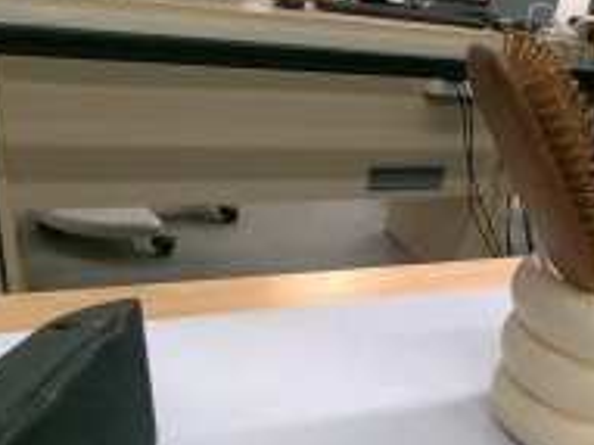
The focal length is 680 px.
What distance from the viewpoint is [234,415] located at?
37.0 centimetres

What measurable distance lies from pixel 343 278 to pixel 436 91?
3.688ft

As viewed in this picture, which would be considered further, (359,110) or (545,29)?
(545,29)

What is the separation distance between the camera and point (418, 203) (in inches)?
82.96

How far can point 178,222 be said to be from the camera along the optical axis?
227.4cm

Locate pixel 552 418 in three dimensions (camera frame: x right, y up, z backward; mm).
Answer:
(133, -102, -330)

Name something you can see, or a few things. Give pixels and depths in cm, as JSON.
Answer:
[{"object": "hairbrush", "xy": [552, 157], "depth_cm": 28.3}]

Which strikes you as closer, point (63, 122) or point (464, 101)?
point (63, 122)

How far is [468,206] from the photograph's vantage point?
181.7 cm

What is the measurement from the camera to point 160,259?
2010mm

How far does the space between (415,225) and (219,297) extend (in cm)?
166.4

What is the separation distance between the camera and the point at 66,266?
1.93 m

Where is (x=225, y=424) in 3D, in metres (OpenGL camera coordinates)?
(-0.037, -0.108, -0.362)

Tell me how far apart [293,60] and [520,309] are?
89.5 cm

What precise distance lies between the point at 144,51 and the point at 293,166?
560 mm

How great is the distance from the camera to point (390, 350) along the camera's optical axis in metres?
0.44

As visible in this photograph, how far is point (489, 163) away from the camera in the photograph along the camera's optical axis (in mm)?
1736

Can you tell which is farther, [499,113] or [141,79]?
[141,79]
